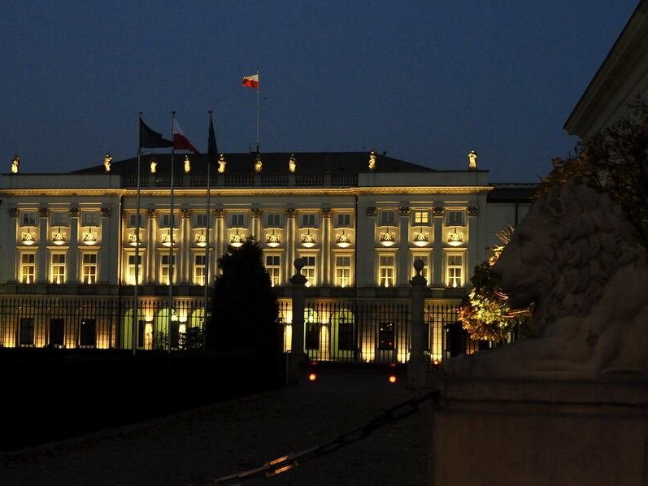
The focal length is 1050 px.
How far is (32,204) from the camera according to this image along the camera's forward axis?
69853 millimetres

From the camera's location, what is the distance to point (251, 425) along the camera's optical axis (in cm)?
1798

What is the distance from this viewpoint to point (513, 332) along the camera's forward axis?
24302 millimetres

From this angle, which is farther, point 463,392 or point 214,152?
point 214,152

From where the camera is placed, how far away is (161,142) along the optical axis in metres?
42.5

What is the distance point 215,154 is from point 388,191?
20.3 m

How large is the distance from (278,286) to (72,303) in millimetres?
13256

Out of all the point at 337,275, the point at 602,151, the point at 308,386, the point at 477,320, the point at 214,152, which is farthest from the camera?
the point at 337,275

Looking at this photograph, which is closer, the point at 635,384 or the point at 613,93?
the point at 635,384

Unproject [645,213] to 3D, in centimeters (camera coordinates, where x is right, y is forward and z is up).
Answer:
(491, 1608, 45)

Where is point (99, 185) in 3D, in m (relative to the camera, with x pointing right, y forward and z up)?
(-14.64, 68.80, 3.74)

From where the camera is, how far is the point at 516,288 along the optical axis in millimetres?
5513

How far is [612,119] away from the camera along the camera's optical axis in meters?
33.4

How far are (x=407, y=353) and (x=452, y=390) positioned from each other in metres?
50.1

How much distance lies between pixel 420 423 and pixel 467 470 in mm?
13267

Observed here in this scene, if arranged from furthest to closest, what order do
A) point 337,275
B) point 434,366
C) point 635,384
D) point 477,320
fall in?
point 337,275
point 434,366
point 477,320
point 635,384

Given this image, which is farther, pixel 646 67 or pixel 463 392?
pixel 646 67

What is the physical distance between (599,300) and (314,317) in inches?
2325

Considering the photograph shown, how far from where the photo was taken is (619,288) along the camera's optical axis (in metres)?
5.24

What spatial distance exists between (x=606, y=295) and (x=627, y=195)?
39.1ft

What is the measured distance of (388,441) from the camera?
14978 mm

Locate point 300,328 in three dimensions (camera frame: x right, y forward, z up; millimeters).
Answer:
(-664, 29687, -2415)

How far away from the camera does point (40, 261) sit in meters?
69.6
